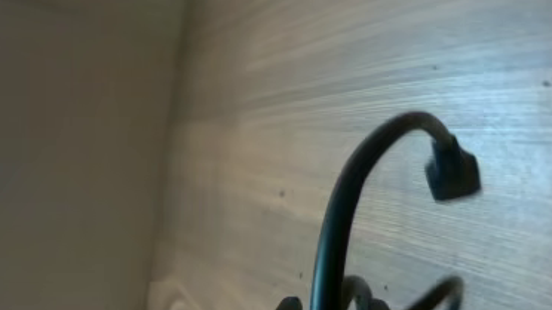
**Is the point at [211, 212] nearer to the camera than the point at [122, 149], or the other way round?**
The point at [211, 212].

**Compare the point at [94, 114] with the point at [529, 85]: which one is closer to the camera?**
The point at [529, 85].

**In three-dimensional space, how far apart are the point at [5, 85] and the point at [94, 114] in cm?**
14.2 cm.

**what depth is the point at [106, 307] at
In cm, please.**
95.3 cm.

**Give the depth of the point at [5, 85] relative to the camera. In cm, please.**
84.5 cm.

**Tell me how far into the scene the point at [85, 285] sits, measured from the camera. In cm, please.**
93.3 cm.

